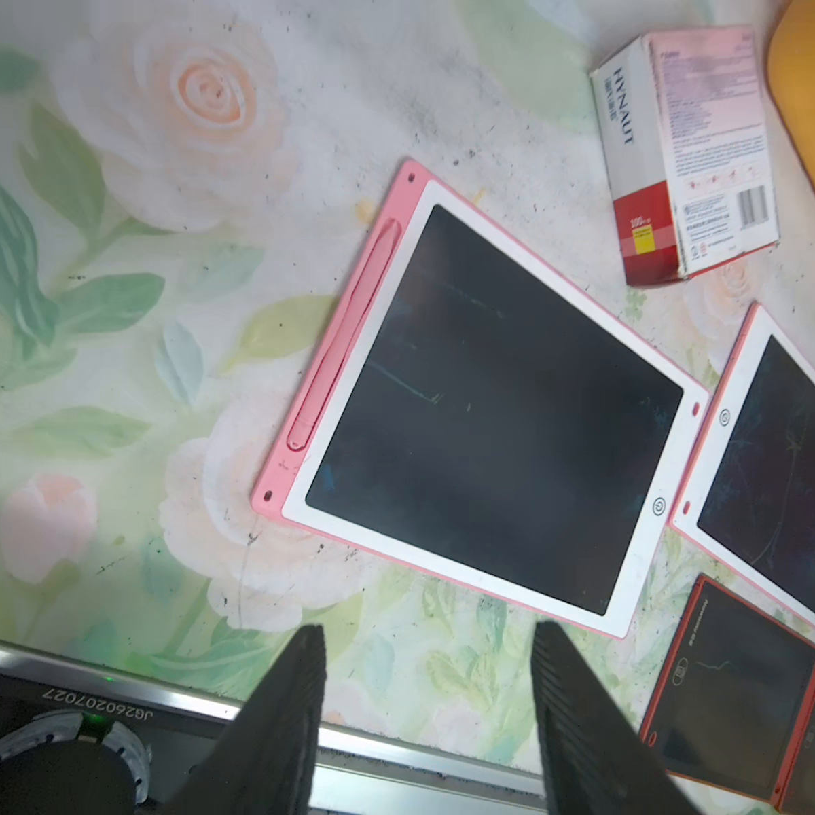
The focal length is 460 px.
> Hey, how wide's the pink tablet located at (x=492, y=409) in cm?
19.1 cm
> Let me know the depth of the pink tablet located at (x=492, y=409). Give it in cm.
27.8 cm
